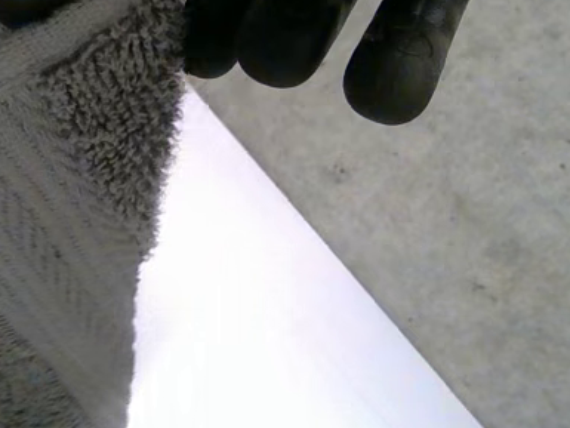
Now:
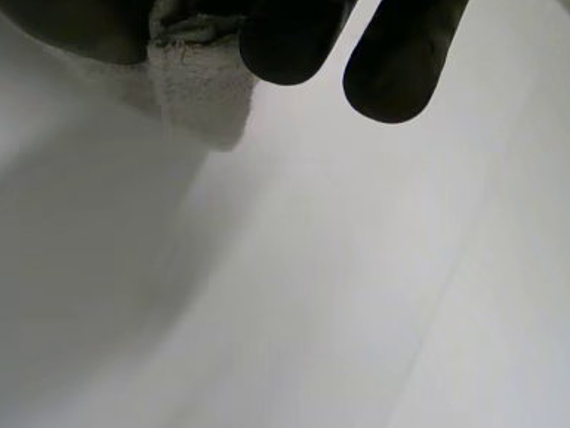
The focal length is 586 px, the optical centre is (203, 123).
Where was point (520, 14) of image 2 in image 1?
out of view
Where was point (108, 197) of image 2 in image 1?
out of view
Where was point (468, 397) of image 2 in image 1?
out of view
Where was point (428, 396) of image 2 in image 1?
out of view
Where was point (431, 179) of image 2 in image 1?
out of view
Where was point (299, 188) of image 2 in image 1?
out of view
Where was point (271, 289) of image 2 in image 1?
out of view
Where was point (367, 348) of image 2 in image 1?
out of view
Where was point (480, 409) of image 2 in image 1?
out of view
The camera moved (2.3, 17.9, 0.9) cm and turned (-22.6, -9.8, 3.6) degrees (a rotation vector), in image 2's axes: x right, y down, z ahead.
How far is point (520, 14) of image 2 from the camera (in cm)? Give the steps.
Match in image 1: out of view, so can't triangulate
Depth by eye ≈ 58.5 cm
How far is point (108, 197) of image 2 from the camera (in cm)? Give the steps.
Match in image 1: out of view, so can't triangulate
Depth by eye ≈ 23.7 cm
